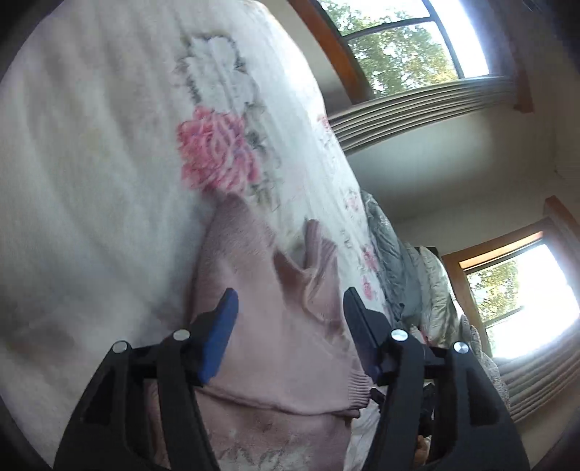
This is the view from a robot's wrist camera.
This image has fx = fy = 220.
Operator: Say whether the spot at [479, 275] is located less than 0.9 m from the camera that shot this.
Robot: no
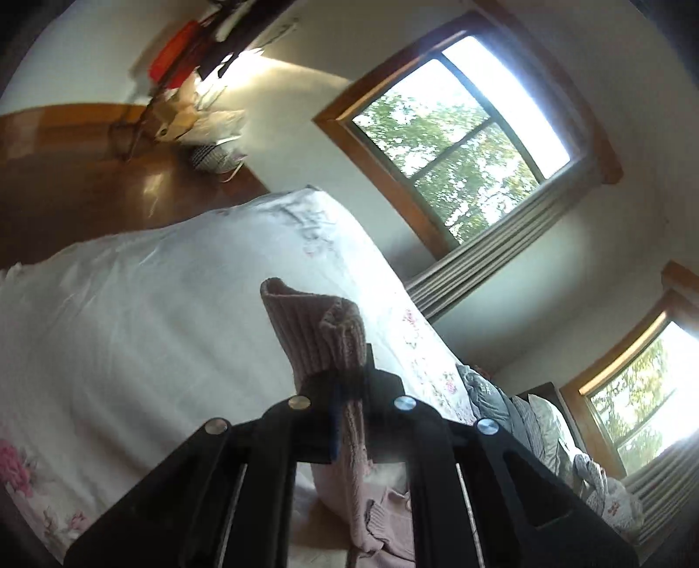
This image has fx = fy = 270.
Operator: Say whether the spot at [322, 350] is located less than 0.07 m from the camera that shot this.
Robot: no
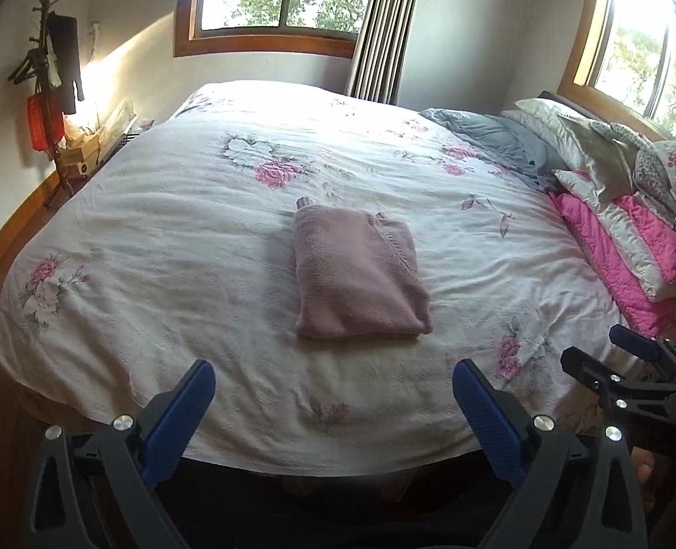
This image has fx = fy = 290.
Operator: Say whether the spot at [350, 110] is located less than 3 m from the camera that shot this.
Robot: yes
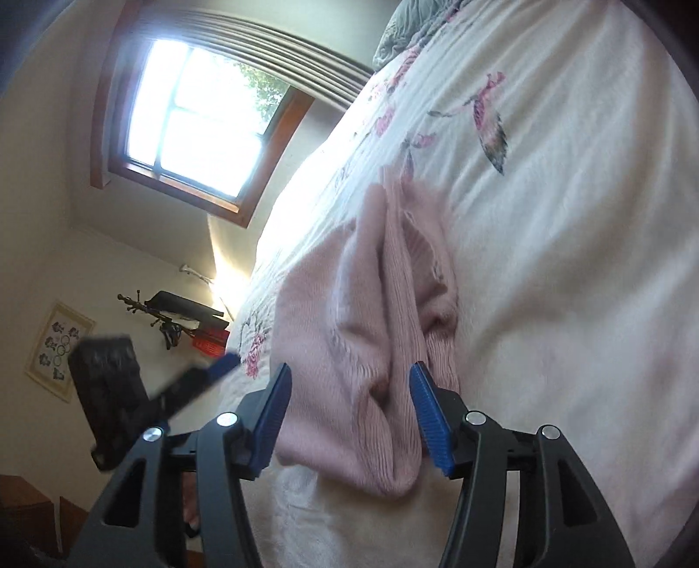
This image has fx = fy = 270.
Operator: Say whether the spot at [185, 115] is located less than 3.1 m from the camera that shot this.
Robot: yes
